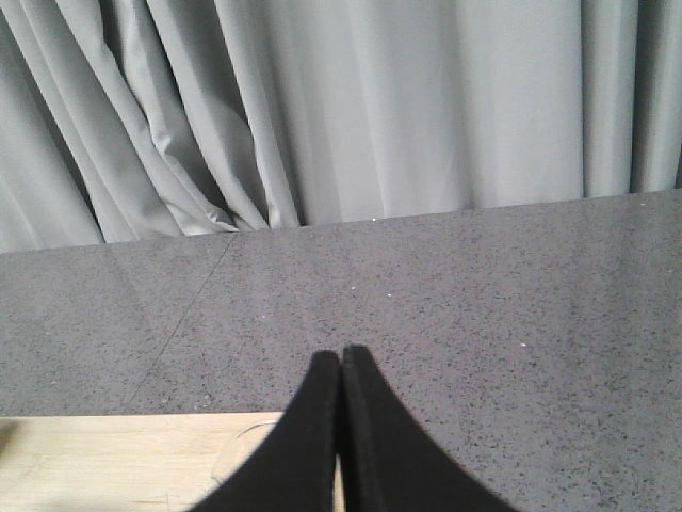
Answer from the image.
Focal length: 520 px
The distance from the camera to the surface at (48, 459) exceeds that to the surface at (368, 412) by 30.1 cm.
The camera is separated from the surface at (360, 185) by 65.7 cm.
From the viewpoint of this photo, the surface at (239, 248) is 65.9 cm away.
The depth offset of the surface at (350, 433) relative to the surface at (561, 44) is -44.1 cm.
